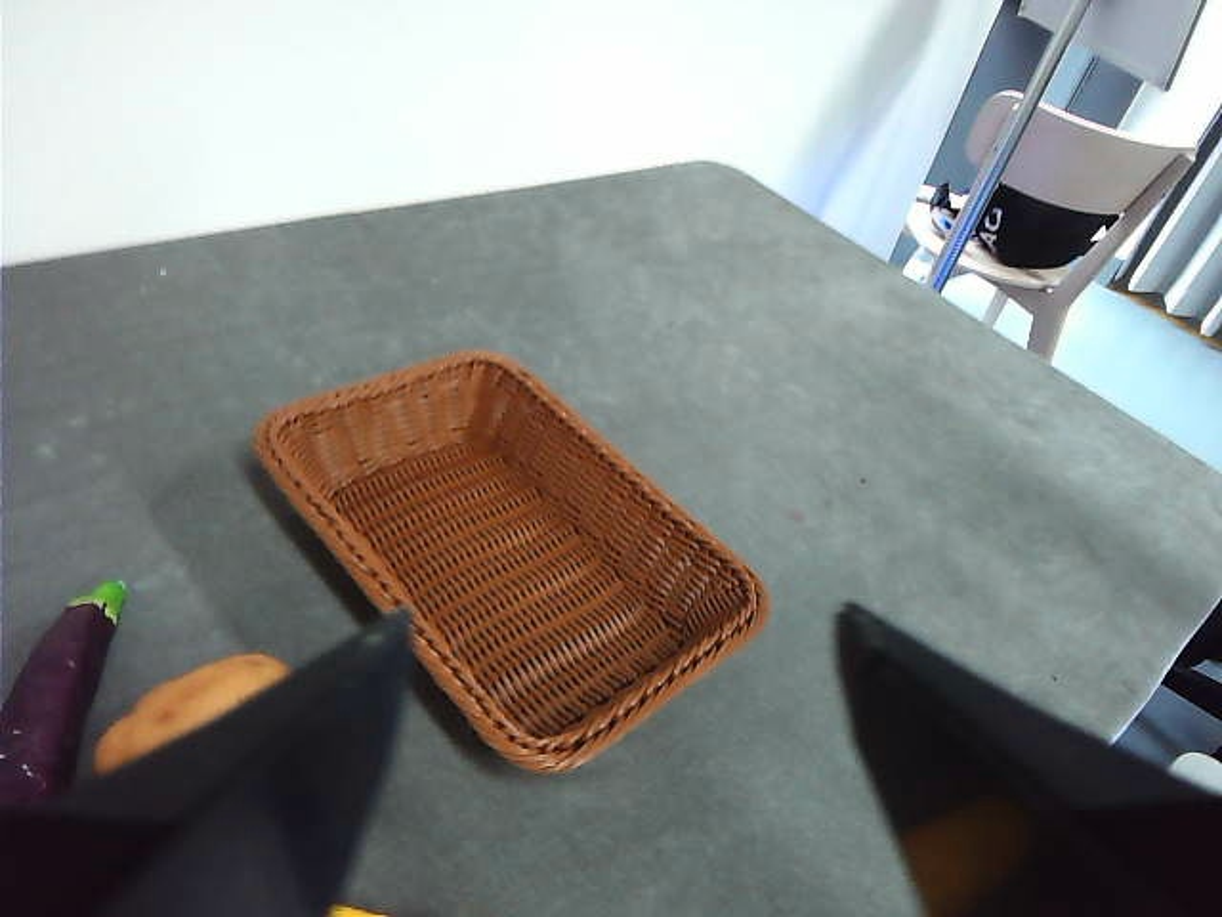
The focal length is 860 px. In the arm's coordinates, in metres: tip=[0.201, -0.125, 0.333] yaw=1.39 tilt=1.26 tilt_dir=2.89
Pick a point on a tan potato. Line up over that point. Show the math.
Tan potato: at (188, 702)
Going straight down, the gripper lands: below the picture
Offset right in the picture ≈ -0.148 m
Offset up in the picture ≈ 0.154 m
Picture right, in the arm's axes = (cos(yaw), sin(yaw)) = (cos(1.39), sin(1.39)) = (0.180, 0.984)
Picture up, in the arm's axes = (-sin(yaw), cos(yaw)) = (-0.984, 0.180)
Move = offset right × picture right + offset up × picture up = -0.148 × (0.180, 0.984) + 0.154 × (-0.984, 0.180) = (-0.178, -0.118) m
Goal = tip + move = (0.201, -0.125) + (-0.178, -0.118) = (0.023, -0.243) m
Length of the move = √((-0.178)² + (-0.118)²) = 0.214 m
Lined up before the move (within 0.02 m)? 0.214 ≥ 0.02, so no
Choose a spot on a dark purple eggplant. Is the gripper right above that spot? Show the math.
Dark purple eggplant: at (52, 690)
Going straight down, the gripper lands: below the picture
Offset right in the picture ≈ -0.215 m
Offset up in the picture ≈ 0.164 m
Picture right, in the arm's axes = (cos(yaw), sin(yaw)) = (cos(1.39), sin(1.39)) = (0.180, 0.984)
Picture up, in the arm's axes = (-sin(yaw), cos(yaw)) = (-0.984, 0.180)
Move = offset right × picture right + offset up × picture up = -0.215 × (0.180, 0.984) + 0.164 × (-0.984, 0.180) = (-0.200, -0.182) m
Goal = tip + move = (0.201, -0.125) + (-0.200, -0.182) = (0.001, -0.307) m
Length of the move = √((-0.200)² + (-0.182)²) = 0.270 m
Lined up (within 0.02 m)? 0.270 ≥ 0.02, so no
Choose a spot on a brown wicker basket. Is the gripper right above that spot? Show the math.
Brown wicker basket: at (512, 547)
Going straight down, the gripper lands: below the picture
Offset right in the picture ≈ -0.012 m
Offset up in the picture ≈ 0.324 m
Picture right, in the arm's axes = (cos(yaw), sin(yaw)) = (cos(1.39), sin(1.39)) = (0.180, 0.984)
Picture up, in the arm's axes = (-sin(yaw), cos(yaw)) = (-0.984, 0.180)
Move = offset right × picture right + offset up × picture up = -0.012 × (0.180, 0.984) + 0.324 × (-0.984, 0.180) = (-0.321, 0.047) m
Goal = tip + move = (0.201, -0.125) + (-0.321, 0.047) = (-0.120, -0.078) m
Length of the move = √((-0.321)² + 0.047²) = 0.324 m
Lined up (within 0.02 m)? 0.324 ≥ 0.02, so no
